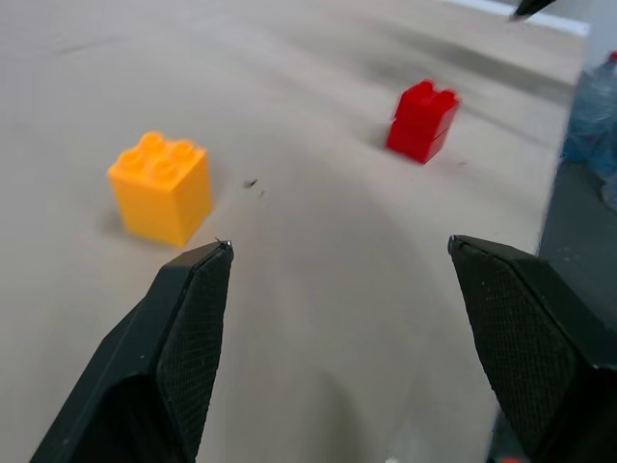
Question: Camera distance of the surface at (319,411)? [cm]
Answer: approx. 13.5 cm

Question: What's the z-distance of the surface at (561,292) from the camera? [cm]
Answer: approx. 6.6 cm

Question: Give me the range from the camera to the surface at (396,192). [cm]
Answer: approx. 23.3 cm

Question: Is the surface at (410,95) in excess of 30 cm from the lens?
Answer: no

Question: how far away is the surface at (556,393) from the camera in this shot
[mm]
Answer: approx. 60 mm

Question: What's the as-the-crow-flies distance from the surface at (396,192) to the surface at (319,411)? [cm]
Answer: approx. 14.1 cm

